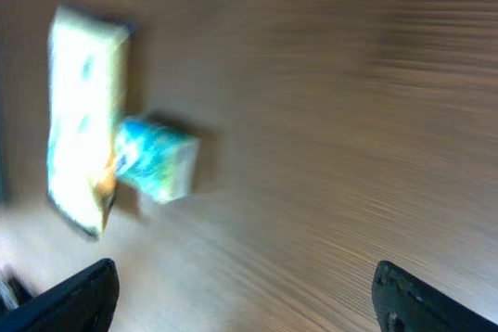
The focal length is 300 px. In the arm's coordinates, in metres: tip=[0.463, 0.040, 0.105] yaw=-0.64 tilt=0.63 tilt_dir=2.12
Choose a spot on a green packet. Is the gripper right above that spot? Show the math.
Green packet: at (157, 149)
Going straight down, the gripper lands at: (345, 192)
Gap right in the image: about -0.146 m
Gap up in the image: about 0.016 m
Image right, in the arm's axes = (cos(yaw), sin(yaw)) = (cos(-0.64), sin(-0.64)) = (0.802, -0.597)
Image up, in the arm's axes = (-sin(yaw), cos(yaw)) = (0.597, 0.802)
Move = gap right * image right + gap up * image up = -0.146 * (0.802, -0.597) + 0.016 * (0.597, 0.802) = (-0.108, 0.100) m
New position = tip + move = (0.463, 0.040) + (-0.108, 0.100) = (0.355, 0.140) m
Distance to move = sqrt((-0.108)^2 + 0.100^2) = 0.147 m
Lined up (within 0.02 m)? 0.147 >= 0.02, so no
